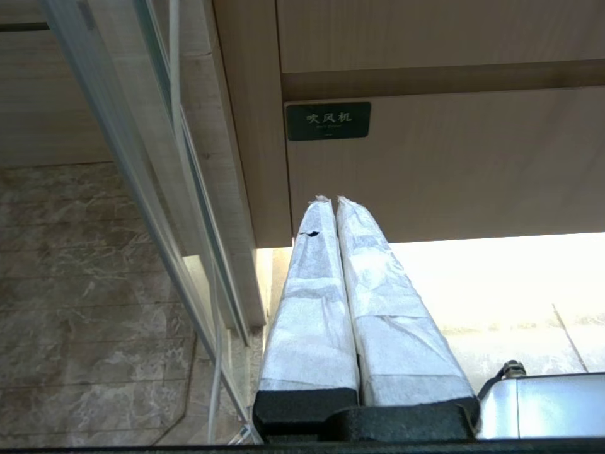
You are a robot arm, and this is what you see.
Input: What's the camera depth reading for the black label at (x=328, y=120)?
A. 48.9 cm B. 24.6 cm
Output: A. 48.9 cm
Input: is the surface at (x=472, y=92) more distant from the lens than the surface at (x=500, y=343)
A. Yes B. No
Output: B. No
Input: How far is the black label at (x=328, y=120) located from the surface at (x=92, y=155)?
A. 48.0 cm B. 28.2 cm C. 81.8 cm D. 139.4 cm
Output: C. 81.8 cm
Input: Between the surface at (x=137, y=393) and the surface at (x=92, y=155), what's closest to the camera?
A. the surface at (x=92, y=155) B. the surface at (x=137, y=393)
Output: B. the surface at (x=137, y=393)
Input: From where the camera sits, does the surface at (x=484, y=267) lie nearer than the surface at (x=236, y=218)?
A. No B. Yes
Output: A. No
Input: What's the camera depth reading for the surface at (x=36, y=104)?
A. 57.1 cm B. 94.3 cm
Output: B. 94.3 cm
